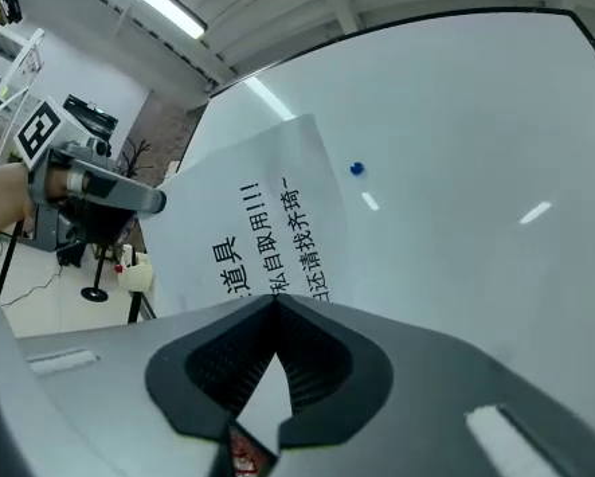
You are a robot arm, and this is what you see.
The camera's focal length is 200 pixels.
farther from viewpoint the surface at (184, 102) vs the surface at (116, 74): the surface at (116, 74)
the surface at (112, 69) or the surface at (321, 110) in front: the surface at (321, 110)
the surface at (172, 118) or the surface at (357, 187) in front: the surface at (357, 187)
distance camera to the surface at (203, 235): 19 cm
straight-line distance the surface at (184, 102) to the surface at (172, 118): 63 cm
